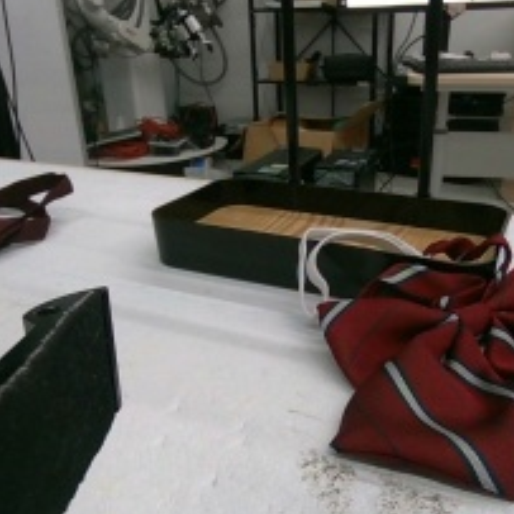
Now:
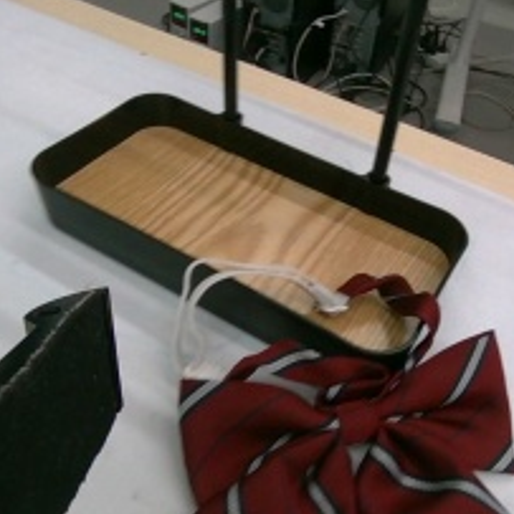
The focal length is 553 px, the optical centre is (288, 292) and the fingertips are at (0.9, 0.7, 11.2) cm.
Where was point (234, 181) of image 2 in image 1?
[311, 218]
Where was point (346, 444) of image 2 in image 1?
[469, 330]
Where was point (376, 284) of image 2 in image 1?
[448, 246]
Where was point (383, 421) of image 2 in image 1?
[493, 312]
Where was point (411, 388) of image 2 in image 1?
[506, 291]
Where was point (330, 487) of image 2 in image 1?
[467, 360]
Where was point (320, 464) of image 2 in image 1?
[453, 347]
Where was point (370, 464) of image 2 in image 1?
[495, 342]
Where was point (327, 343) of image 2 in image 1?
[428, 270]
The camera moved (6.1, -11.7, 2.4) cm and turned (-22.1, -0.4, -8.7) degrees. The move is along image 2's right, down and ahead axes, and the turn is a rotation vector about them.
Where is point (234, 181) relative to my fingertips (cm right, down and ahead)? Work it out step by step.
Match in image 1: (311, 218)
Lens distortion: small
Without the rotation = (311, 218) rotated by (22.1, 0.4, 8.7) degrees = (349, -17)
Parallax in y = -17 - 181 = -198 px
Pixels from centre = -17 - 292 = -309 px
Depth = (focal length * move down - pixels from centre * move ahead) / parallax = (553 * (-11.7) - (-309) * 2.4) / (-198) = (-6470.1 - (-741.6)) / (-198) = -5728.5 / (-198) = 28.9 cm
Right of the camera = (x - centre x) * depth / focal length = (234 - 288) * 28.9 / 553 = -2.8 cm
Down from the camera = (y - centre y) * depth / focal length = (181 - 292) * 28.9 / 553 = -5.8 cm
From the fingertips = (right, down, depth) - fingertips = (-2.8, -5.8, 28.9) - (0.9, 0.7, 11.2) = (-3.7, -6.5, 17.7) cm
Between the fingers? no
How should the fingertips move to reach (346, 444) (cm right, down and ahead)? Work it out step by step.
Match in image 1: (469, 330)
Lens distortion: small
Without the rotation = (469, 330) rotated by (22.1, 0.4, 8.7) degrees = (489, 141)
Parallax in y = 141 - 444 = -303 px
Pixels from centre = 141 - 292 = -151 px
Depth = (focal length * move down - pixels from centre * move ahead) / parallax = (553 * (-11.7) - (-151) * 2.4) / (-303) = (-6470.1 - (-362.4)) / (-303) = -6107.7 / (-303) = 20.2 cm
Right of the camera = (x - centre x) * depth / focal length = (346 - 288) * 20.2 / 553 = 2.1 cm
Down from the camera = (y - centre y) * depth / focal length = (444 - 292) * 20.2 / 553 = 5.6 cm
From the fingertips = (right, down, depth) - fingertips = (2.1, 5.6, 20.2) - (0.9, 0.7, 11.2) = (1.2, 4.9, 9.0) cm
Between the fingers? no
